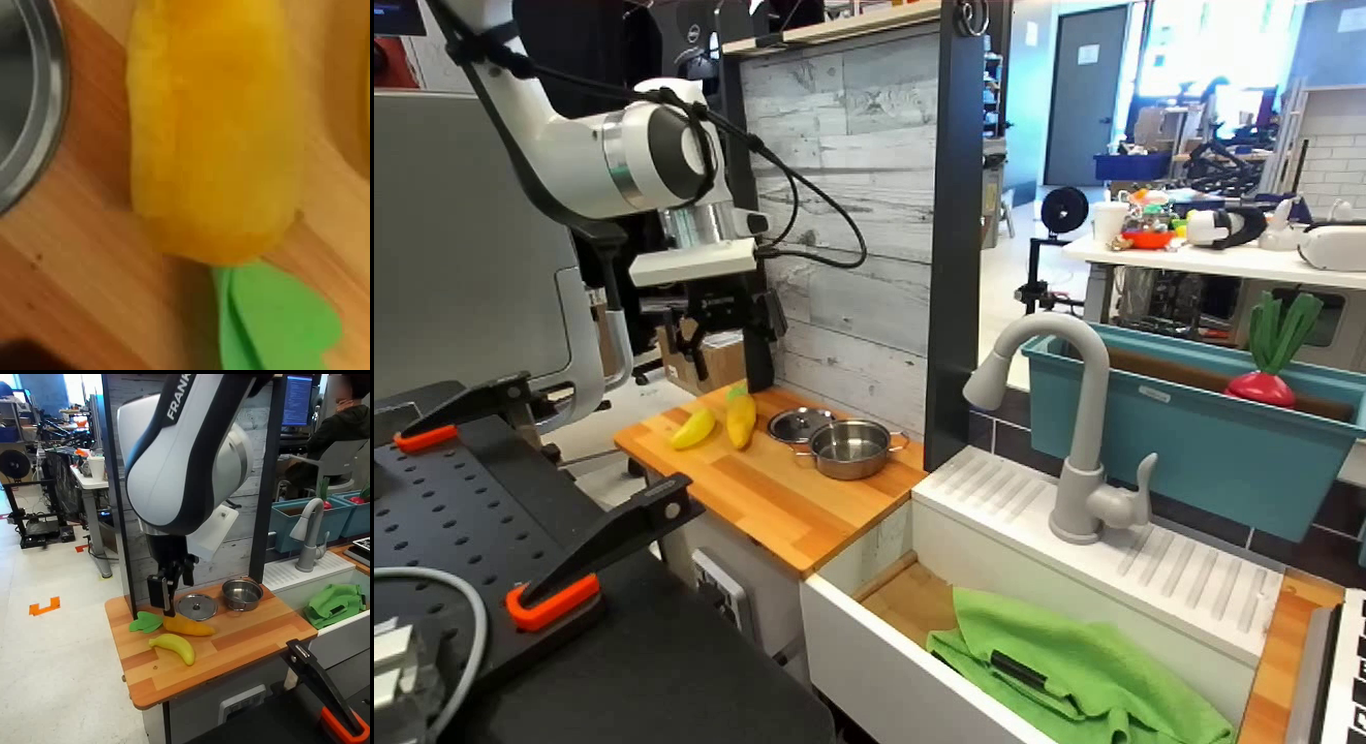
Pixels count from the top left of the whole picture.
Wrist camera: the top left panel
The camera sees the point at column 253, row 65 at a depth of 198 millimeters.
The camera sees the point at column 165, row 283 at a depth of 260 millimeters.
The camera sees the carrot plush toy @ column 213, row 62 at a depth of 198 millimeters.
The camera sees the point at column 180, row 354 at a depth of 267 millimeters.
